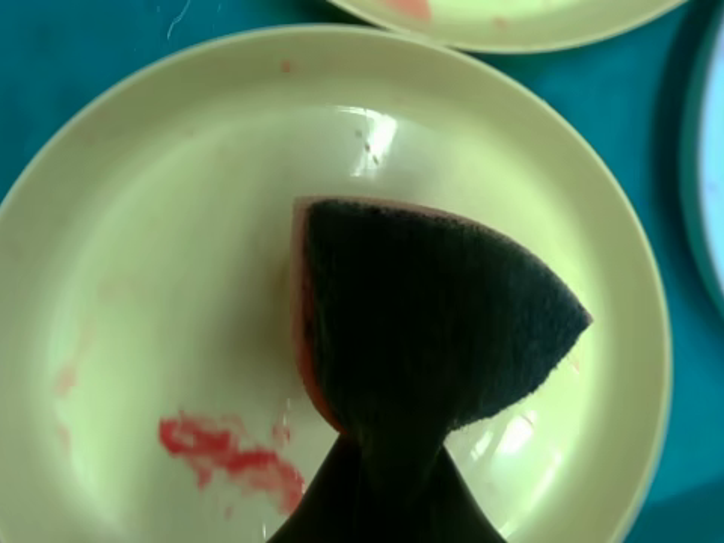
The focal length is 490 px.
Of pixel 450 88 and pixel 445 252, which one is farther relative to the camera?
pixel 450 88

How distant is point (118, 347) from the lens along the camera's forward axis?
0.144 metres

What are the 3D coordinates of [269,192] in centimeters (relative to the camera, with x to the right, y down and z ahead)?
(-2.6, -2.3, 14.1)

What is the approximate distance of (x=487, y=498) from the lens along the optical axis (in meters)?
0.155

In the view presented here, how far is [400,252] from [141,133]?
0.302 ft

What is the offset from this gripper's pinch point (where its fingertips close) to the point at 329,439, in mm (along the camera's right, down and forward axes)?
(-14, 17, 55)

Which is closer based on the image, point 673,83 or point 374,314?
point 374,314

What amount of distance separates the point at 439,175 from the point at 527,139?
0.085 ft

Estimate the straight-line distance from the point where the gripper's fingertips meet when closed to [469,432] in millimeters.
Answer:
66

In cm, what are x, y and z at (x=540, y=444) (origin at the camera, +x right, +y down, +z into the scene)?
(5.7, 5.5, 15.4)

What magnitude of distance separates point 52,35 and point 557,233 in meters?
0.152

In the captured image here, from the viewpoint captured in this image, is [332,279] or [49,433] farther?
[49,433]

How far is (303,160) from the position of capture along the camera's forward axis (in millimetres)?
140

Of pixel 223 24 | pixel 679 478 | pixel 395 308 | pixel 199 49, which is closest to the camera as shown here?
pixel 395 308

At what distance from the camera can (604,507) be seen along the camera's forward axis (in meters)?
0.144

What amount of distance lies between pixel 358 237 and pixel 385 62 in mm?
73

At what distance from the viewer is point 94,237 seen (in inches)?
5.38

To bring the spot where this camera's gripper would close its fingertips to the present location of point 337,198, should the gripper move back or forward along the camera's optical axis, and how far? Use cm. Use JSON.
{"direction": "forward", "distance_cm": 4.7}

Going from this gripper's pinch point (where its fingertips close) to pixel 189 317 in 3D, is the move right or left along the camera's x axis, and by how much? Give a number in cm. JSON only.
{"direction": "left", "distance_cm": 5.4}

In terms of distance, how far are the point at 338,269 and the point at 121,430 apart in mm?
113

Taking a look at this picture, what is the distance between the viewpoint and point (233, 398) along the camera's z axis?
0.148 meters

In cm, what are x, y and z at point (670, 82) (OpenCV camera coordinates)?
(9.5, -5.8, 14.5)

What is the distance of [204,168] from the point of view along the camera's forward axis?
0.139 metres

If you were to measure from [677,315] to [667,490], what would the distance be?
0.063 meters

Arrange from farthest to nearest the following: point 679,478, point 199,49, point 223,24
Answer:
point 679,478
point 223,24
point 199,49

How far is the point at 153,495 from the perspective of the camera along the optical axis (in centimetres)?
14.9

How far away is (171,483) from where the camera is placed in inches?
5.89
